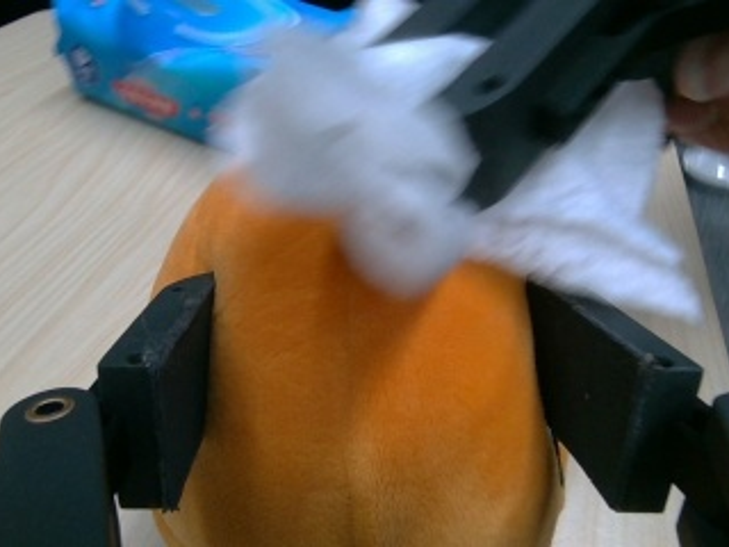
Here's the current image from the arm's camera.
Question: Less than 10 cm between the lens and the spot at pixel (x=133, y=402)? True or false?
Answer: True.

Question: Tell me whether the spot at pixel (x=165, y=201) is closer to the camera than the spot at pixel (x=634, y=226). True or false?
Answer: False.

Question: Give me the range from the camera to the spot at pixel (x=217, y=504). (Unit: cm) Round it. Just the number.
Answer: 8

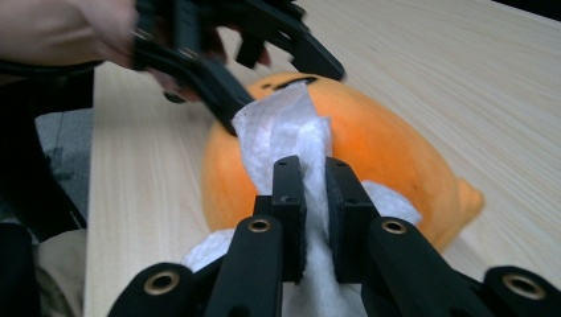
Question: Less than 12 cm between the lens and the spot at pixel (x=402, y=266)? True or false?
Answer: True.

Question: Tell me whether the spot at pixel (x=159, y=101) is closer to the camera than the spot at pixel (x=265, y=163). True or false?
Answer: False.

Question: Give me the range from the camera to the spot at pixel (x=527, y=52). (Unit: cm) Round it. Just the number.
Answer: 34

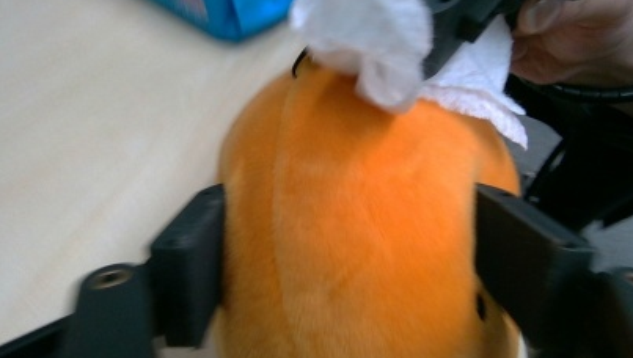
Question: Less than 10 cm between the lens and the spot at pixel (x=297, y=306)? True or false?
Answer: True.

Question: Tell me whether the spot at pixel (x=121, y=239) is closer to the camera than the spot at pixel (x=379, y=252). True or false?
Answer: False.

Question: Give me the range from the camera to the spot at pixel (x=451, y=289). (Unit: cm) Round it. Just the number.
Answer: 7

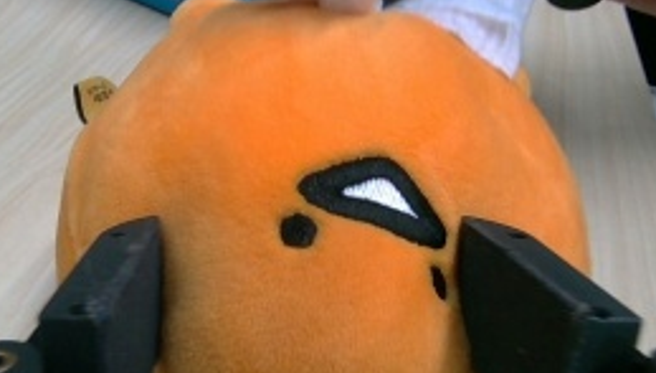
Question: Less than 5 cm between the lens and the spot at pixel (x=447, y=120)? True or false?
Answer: False.

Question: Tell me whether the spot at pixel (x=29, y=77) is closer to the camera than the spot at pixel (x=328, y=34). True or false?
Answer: False.

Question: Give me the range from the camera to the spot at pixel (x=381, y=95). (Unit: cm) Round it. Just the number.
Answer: 10

